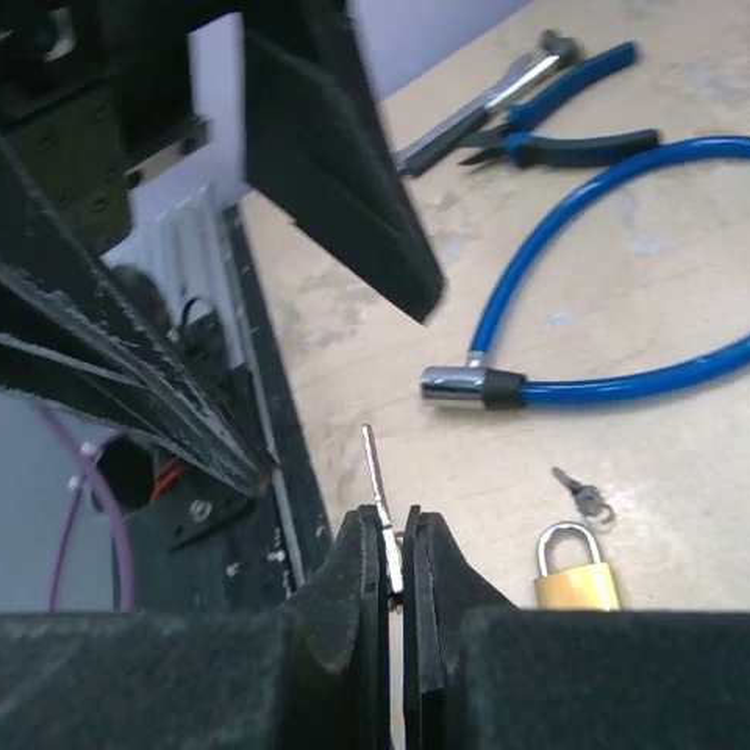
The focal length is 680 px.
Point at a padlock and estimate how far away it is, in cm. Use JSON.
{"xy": [583, 586], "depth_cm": 31.3}
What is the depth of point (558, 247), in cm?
44.3
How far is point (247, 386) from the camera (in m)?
0.504
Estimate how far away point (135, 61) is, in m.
0.155
